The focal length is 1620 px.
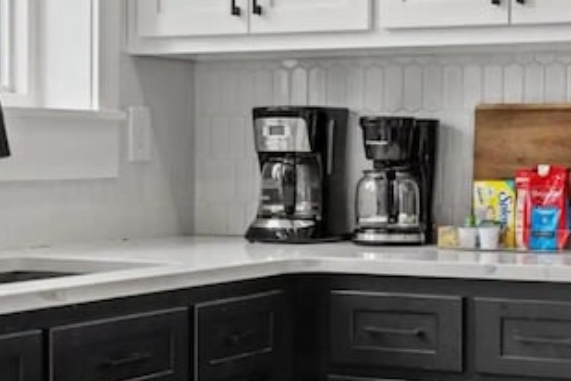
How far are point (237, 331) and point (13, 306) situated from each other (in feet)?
2.45

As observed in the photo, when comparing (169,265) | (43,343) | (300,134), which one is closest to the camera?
(43,343)

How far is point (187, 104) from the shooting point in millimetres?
4473

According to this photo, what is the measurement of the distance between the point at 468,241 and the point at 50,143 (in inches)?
40.5

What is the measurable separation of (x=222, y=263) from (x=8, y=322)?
2.42 feet

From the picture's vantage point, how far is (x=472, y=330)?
3.44 meters

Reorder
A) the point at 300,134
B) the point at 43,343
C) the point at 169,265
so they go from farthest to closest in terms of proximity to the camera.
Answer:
the point at 300,134 > the point at 169,265 > the point at 43,343

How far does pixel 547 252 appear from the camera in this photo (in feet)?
12.4

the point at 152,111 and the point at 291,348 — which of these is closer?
the point at 291,348

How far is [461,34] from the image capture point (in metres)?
3.78

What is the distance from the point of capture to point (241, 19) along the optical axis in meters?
4.02

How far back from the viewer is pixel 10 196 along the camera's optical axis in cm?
379

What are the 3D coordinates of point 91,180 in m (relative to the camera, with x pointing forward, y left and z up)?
(4.08, 0.49, 0.03)

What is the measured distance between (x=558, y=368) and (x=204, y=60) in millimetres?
1544

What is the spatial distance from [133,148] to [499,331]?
1250 millimetres

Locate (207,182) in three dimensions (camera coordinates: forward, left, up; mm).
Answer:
(4504, 216, 23)

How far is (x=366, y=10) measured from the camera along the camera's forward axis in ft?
12.7

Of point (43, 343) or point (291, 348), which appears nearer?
point (43, 343)

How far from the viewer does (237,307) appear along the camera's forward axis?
340cm

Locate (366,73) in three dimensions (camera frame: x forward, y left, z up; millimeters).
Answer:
(4258, -214, 309)

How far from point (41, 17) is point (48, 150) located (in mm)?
418

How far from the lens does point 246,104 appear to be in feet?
14.6

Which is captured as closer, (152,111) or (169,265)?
(169,265)
